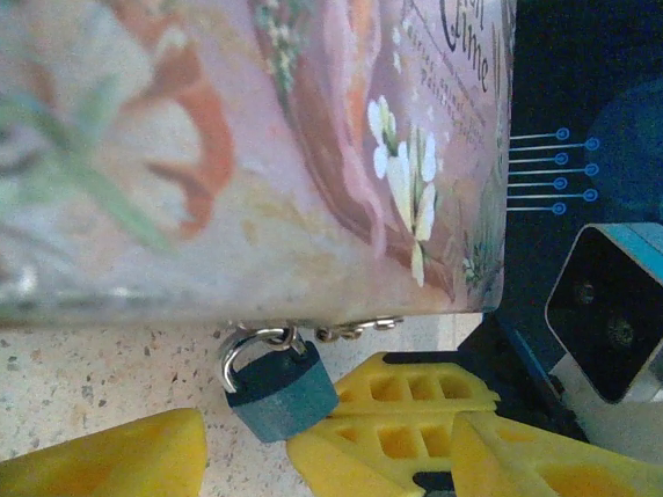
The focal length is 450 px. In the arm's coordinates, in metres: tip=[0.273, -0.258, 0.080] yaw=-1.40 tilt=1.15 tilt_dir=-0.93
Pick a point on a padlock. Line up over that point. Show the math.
Padlock: pixel (281, 390)
Going straight down, the gripper lands at: (107, 385)
Gap right in the image: about 0.011 m
Gap up in the image: about 0.003 m
Image right, in the arm's axes = (cos(yaw), sin(yaw)) = (cos(-1.40), sin(-1.40)) = (0.170, -0.985)
Image up, in the arm's axes = (-sin(yaw), cos(yaw)) = (0.985, 0.170)
Move = gap right * image right + gap up * image up = 0.011 * (0.170, -0.985) + 0.003 * (0.985, 0.170) = (0.005, -0.010) m
Target = tip + move = (0.273, -0.258) + (0.005, -0.010) = (0.278, -0.268) m
Length of the move = sqrt(0.005^2 + (-0.010)^2) = 0.011 m
Lined up before the move (within 0.02 m)? 0.011 < 0.02, so yes
